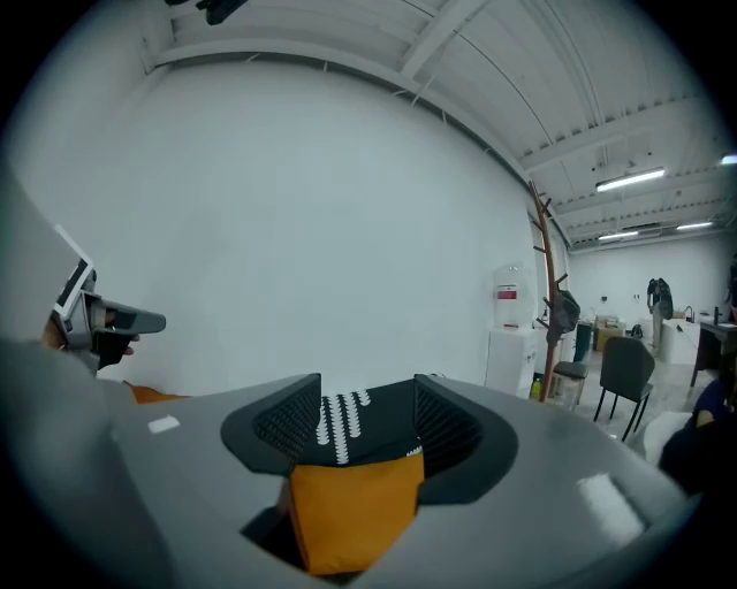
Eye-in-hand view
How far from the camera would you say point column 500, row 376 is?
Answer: 1.008 m
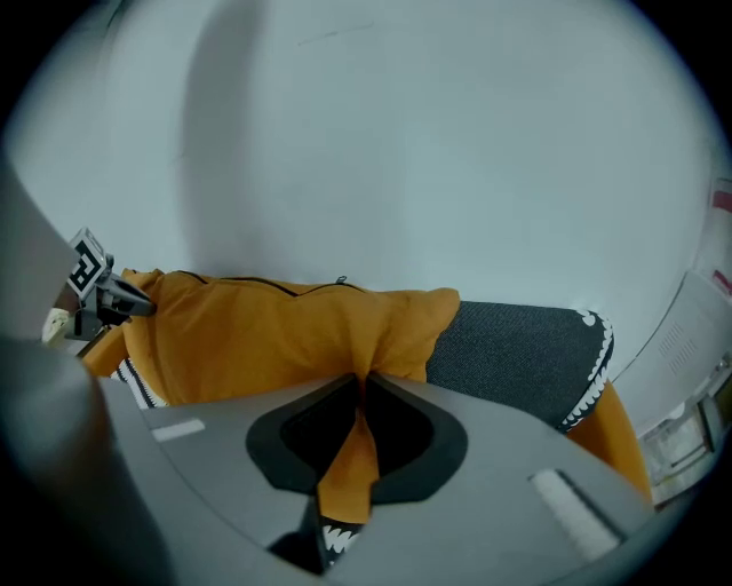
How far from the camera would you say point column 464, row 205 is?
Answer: 0.174 m
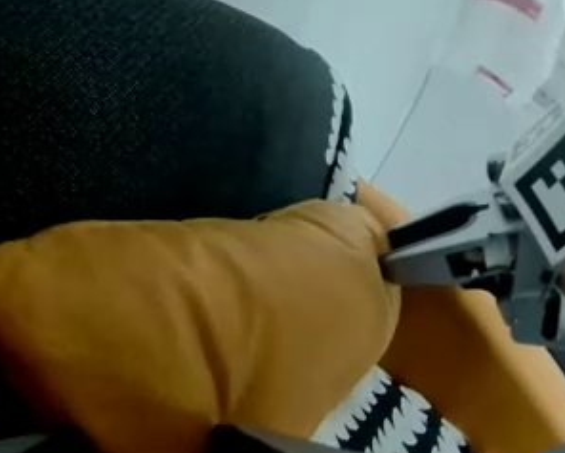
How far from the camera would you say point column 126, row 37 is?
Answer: 0.126 m
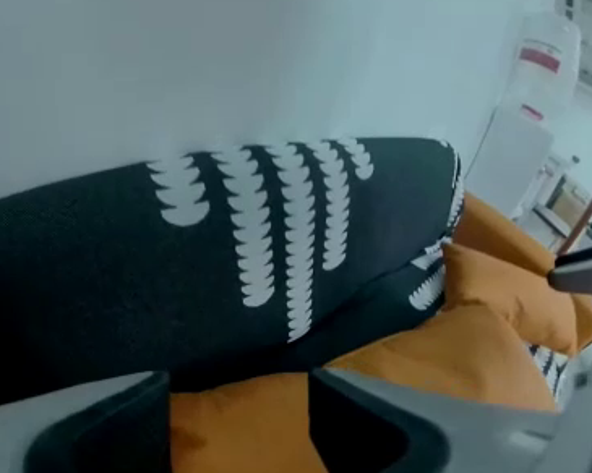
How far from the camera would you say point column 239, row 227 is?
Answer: 0.239 m
